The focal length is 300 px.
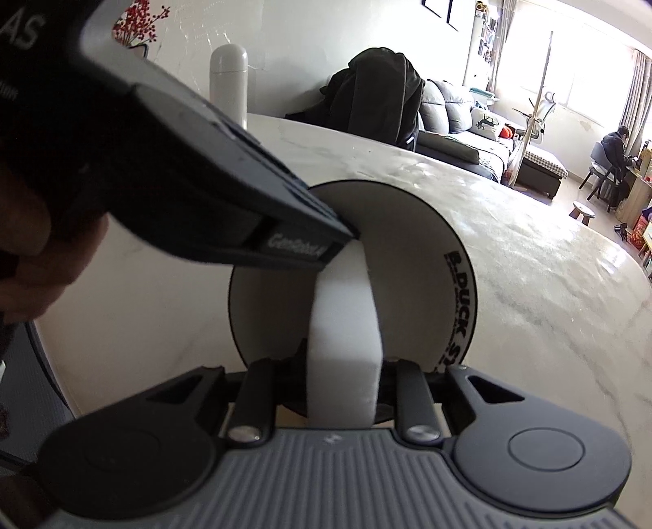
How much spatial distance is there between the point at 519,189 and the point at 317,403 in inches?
121.58

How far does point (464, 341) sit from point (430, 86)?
2.403 m

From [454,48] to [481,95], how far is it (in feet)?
3.117

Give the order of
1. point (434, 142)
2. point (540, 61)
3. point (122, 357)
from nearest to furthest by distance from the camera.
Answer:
point (122, 357) → point (434, 142) → point (540, 61)

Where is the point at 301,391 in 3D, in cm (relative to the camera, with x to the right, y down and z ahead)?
(-1.0, 3.6, 8.5)

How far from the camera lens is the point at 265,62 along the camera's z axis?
908mm

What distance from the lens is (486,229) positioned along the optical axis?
1.096 ft

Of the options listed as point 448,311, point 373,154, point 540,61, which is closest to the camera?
point 448,311

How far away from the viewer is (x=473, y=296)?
0.121m

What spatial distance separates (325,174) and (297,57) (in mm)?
976

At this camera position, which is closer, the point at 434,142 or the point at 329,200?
the point at 329,200

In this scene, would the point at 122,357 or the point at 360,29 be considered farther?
the point at 360,29

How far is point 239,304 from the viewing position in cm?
14.5

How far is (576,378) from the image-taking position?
0.584 ft

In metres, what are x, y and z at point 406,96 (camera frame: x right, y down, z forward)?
(0.257, -0.642, 0.957)

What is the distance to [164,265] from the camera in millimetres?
236

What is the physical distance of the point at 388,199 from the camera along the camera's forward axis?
12.8 centimetres

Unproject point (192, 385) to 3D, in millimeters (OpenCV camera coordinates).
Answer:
(-42, 33, 77)

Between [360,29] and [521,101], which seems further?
[521,101]

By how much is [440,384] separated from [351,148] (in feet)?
1.584

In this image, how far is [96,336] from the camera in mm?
171

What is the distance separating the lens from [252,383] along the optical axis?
77 millimetres

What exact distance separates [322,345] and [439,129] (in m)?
2.267
